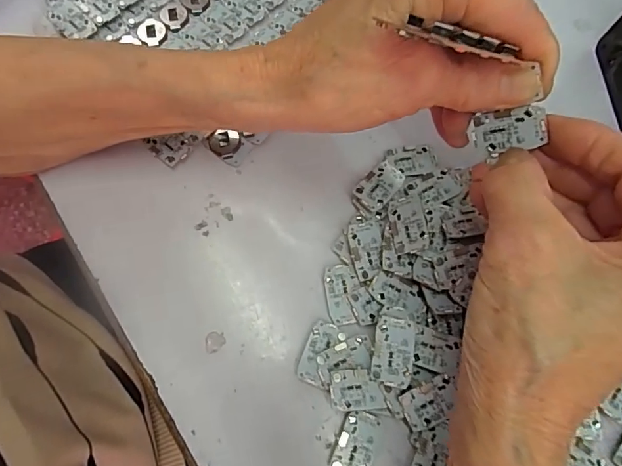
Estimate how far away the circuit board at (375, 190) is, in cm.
24.7
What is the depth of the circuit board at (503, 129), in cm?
19.5
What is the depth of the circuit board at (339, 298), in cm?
23.1
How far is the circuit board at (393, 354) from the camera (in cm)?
20.9
